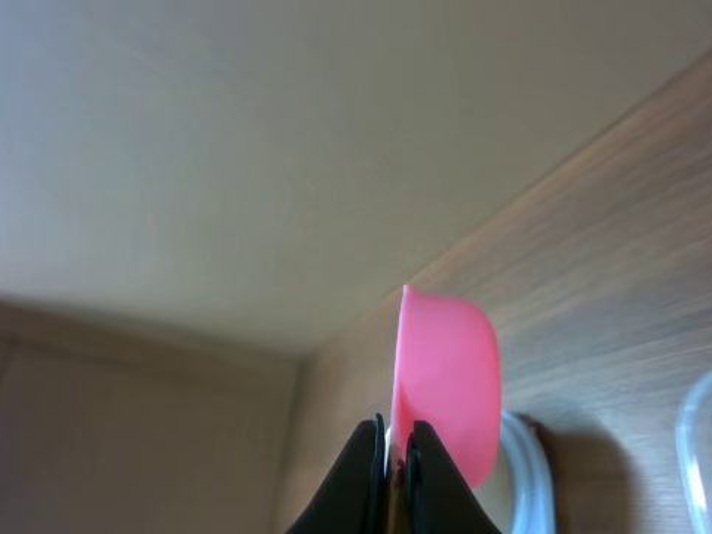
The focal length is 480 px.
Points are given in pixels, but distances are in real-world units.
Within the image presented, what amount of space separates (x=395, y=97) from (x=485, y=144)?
117 millimetres

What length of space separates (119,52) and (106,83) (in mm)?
51

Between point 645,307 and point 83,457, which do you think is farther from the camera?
point 83,457

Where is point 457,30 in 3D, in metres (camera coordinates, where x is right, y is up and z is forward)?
(0.089, 0.206, 0.411)

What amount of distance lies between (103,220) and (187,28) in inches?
16.57

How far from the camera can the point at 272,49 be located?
0.456m

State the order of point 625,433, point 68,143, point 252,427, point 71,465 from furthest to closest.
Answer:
point 252,427, point 71,465, point 68,143, point 625,433

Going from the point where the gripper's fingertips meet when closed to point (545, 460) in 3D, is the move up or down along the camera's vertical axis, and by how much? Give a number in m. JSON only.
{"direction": "down", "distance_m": 0.138}

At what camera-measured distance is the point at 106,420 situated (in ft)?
3.496

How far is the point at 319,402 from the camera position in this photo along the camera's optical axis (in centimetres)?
103.7

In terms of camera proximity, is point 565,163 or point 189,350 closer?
point 565,163

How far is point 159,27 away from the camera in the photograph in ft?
1.480

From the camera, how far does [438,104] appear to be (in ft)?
1.586

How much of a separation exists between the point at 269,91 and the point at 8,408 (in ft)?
3.025

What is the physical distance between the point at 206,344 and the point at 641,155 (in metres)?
1.040

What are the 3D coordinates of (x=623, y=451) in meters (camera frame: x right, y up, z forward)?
(0.210, -0.145, 0.358)

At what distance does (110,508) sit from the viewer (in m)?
1.004

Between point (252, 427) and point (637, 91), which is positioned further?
point (252, 427)

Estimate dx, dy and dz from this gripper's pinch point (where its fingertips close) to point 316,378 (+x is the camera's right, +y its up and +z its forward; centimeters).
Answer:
(-9.4, -22.0, 101.1)

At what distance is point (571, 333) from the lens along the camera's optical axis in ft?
1.456

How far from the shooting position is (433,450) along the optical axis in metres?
0.077

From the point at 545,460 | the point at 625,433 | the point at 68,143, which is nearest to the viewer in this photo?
the point at 625,433

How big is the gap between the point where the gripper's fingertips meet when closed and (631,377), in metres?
0.354

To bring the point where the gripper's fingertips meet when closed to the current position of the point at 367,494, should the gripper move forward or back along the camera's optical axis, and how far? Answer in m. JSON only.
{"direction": "back", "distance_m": 0.030}

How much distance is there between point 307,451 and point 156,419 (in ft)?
1.159

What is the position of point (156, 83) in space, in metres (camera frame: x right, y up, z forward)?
(-0.204, 0.189, 0.512)

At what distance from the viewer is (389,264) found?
2.565 ft
